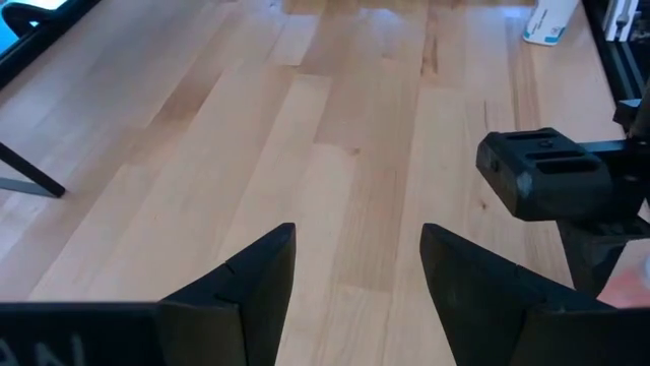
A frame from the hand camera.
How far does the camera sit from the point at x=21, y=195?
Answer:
Roughly 0.32 metres.
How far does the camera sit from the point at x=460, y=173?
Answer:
Roughly 0.29 metres.
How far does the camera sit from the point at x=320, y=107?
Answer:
Roughly 0.35 metres.
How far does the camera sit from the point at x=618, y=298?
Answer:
Roughly 0.22 metres.
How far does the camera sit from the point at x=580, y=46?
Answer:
Roughly 0.37 metres.
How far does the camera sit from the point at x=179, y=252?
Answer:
Roughly 0.27 metres.
